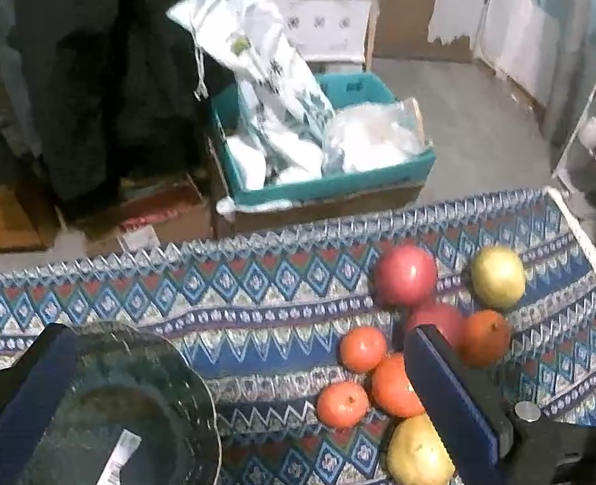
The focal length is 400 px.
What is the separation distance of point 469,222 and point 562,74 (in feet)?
3.95

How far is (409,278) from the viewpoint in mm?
396

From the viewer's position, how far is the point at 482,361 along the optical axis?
1.246 ft

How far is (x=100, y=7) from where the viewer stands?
0.41 meters

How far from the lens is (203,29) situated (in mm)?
461

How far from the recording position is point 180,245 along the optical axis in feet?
1.46

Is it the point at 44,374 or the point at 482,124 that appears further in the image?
the point at 482,124

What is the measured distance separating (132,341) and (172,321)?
0.06m

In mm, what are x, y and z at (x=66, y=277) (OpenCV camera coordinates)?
(-269, 45, 406)

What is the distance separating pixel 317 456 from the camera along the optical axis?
32.6cm

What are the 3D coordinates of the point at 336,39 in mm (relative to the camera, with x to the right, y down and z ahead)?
(89, -407, 726)

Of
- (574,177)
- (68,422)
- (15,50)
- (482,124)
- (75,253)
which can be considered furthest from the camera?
(482,124)

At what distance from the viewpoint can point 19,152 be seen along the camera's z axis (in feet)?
1.72

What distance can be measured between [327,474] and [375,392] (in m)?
0.09

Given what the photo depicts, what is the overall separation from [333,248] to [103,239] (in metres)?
0.50

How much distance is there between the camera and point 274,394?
361 millimetres

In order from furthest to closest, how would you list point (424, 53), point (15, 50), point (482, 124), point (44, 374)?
point (424, 53)
point (482, 124)
point (15, 50)
point (44, 374)

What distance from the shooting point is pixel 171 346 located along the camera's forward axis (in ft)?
1.06

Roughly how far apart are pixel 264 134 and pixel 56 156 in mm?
327

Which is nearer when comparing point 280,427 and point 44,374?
point 44,374

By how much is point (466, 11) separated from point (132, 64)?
5.427ft

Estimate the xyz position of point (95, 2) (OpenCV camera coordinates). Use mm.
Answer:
(-255, -312, 395)
